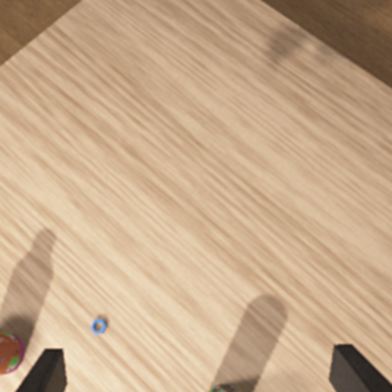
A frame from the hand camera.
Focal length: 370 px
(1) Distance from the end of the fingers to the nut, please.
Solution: 410 mm
